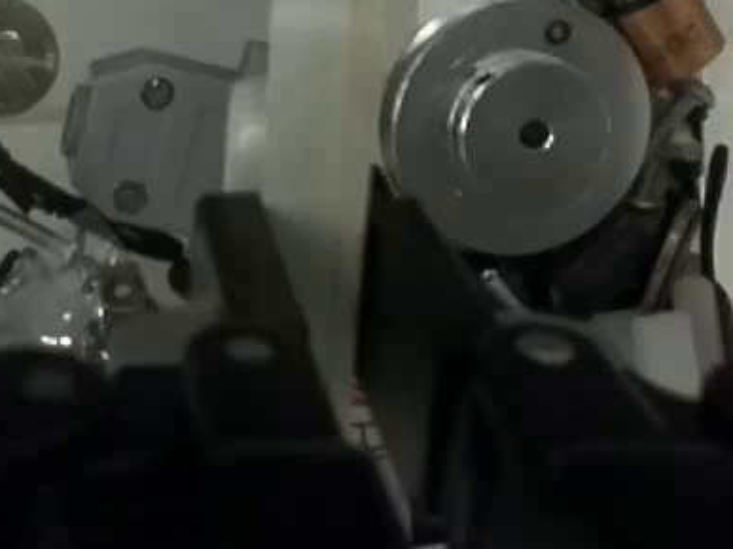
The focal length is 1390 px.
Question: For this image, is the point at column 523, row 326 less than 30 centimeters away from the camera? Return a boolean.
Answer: True

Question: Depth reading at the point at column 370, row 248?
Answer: Approximately 17.8 centimeters.

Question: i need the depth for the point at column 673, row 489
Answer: Approximately 10.6 centimeters.

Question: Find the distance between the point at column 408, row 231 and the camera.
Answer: Approximately 16.3 centimeters.

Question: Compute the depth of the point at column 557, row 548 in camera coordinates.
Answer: Approximately 11.6 centimeters.

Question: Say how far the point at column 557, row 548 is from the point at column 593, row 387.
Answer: Approximately 1.8 centimeters.

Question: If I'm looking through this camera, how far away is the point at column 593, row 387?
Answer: Approximately 12.9 centimeters.

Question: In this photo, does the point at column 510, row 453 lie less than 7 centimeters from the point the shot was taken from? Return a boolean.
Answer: False

